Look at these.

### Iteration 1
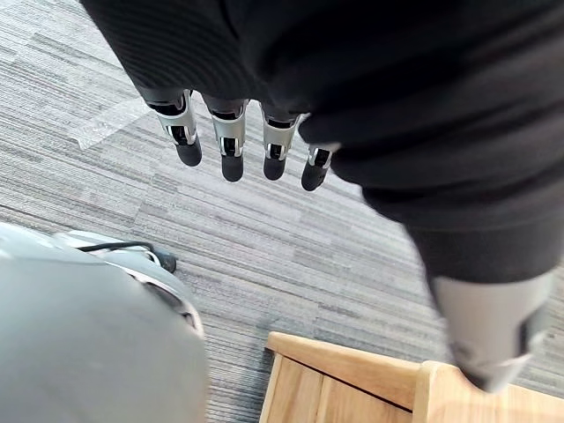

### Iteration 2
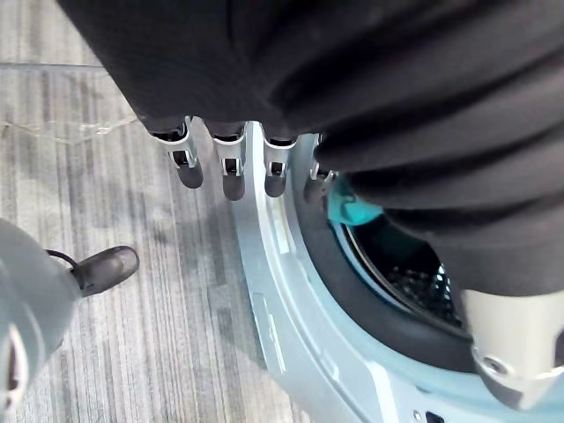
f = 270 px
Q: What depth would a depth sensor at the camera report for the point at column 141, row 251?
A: 0.545m.
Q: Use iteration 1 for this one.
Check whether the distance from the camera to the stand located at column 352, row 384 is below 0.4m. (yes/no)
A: Yes.
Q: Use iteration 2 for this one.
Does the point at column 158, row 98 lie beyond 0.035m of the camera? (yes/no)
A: Yes.
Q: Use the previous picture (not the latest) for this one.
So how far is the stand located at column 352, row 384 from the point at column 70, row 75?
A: 0.822m.
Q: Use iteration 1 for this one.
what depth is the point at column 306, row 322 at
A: 0.636m.
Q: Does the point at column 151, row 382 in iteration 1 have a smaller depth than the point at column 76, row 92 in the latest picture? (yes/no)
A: Yes.
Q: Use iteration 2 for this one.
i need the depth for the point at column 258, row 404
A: 0.574m.
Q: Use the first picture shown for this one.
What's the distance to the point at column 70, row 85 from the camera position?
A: 0.596m.
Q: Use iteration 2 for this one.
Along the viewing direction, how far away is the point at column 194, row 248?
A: 0.574m.
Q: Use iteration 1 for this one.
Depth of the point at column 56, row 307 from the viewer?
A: 0.105m.
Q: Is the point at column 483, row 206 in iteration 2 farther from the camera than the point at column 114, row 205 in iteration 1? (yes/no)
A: No.
